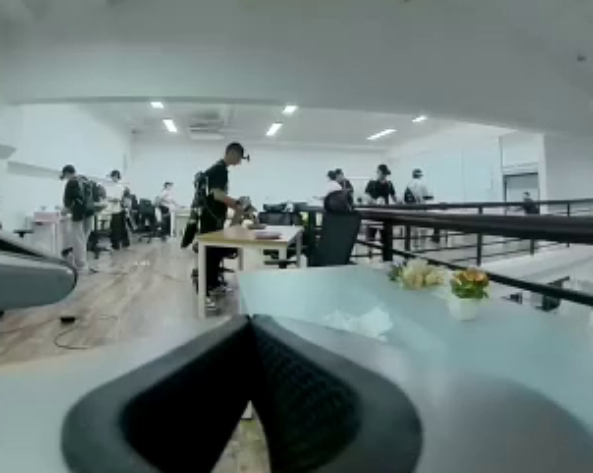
Q1. How far is point (x=99, y=342) from me, looking through this camera (m)? Return JSON.
A1. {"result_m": 1.97}

Q2. Can you tell how far point (x=291, y=146) is from the camera (m)? Return JSON.
A2. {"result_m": 5.01}

Q3. Point (x=52, y=87) is how far from the camera (m)? Return JSON.
A3. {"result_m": 2.30}

